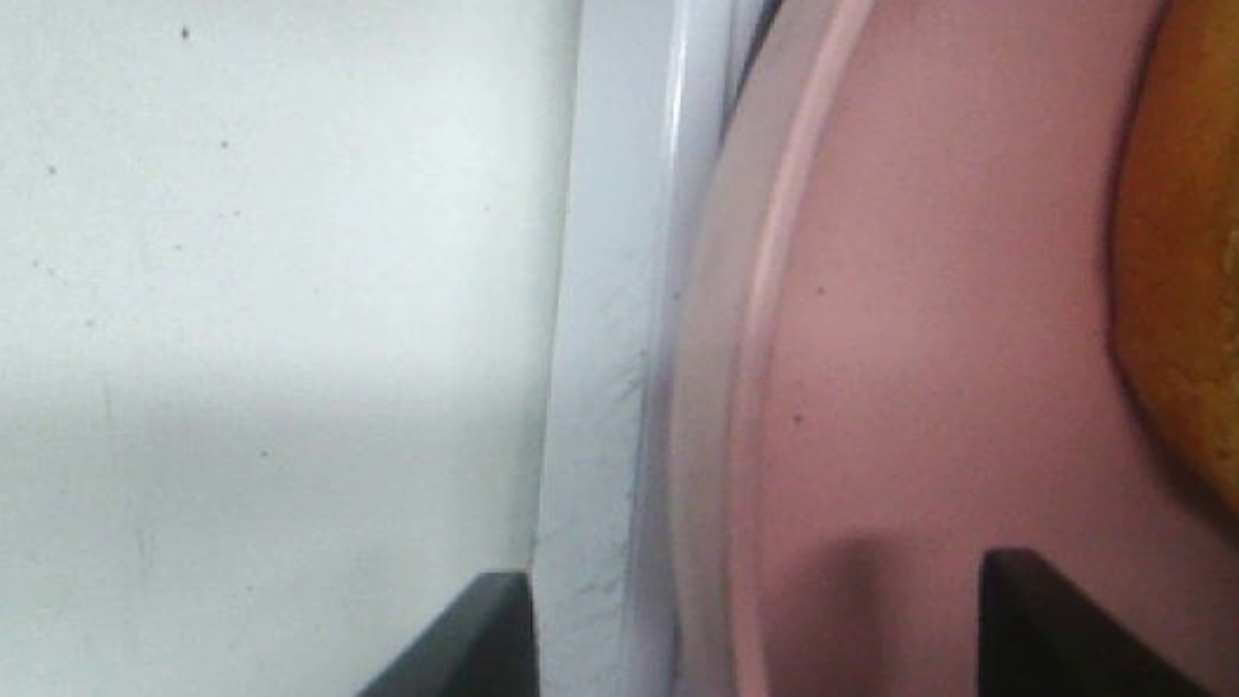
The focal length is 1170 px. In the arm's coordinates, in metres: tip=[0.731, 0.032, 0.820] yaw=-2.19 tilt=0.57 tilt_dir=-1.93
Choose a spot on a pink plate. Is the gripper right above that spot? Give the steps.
Pink plate: pixel (902, 402)
Going straight down, the gripper lands at: (622, 552)
Error right in the image ≈ 0.042 m
Error up in the image ≈ 0.014 m
Image right, in the arm's axes = (cos(yaw), sin(yaw)) = (cos(-2.19), sin(-2.19)) = (-0.580, -0.814)
Image up, in the arm's axes = (-sin(yaw), cos(yaw)) = (0.814, -0.580)
Move = error right × image right + error up × image up = 0.042 × (-0.580, -0.814) + 0.014 × (0.814, -0.580) = (-0.013, -0.042) m
New position = tip + move = (0.731, 0.032) + (-0.013, -0.042) = (0.718, -0.010) m
Length of the move = √((-0.013)² + (-0.042)²) = 0.044 m
Lined up (within 0.02 m)? 0.044 ≥ 0.02, so no
